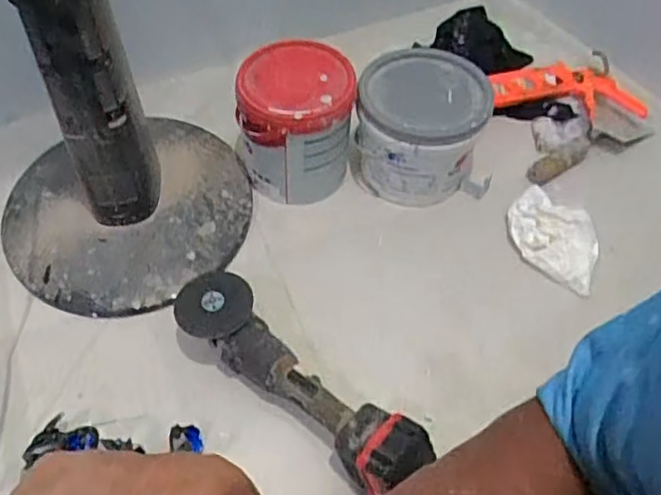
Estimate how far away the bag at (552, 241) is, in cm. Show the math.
Edges: (507, 210), (597, 262)
True span ≈ 16.0 cm
Apparent span = √((597 − 507)² + (262 − 210)²) = 104 px
Focal length ≈ 640 px
Distance from the camera = focal length × true span / apparent span = 640 × 16.0 / 104 = 98.5 cm
